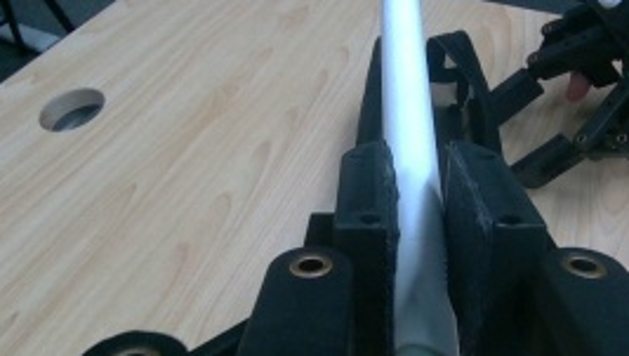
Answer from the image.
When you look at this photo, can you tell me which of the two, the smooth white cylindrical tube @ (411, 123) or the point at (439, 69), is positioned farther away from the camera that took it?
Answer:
The point at (439, 69).
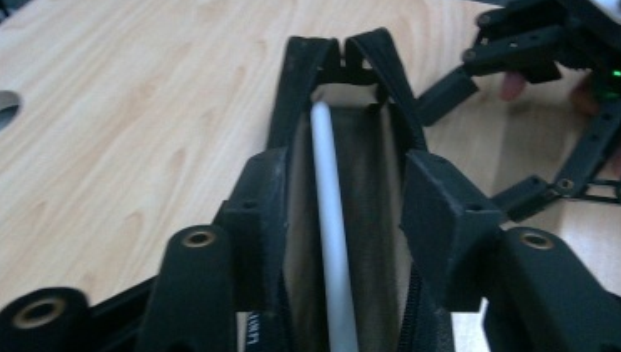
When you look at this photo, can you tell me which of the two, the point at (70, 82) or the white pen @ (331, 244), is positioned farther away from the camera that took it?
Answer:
The point at (70, 82).
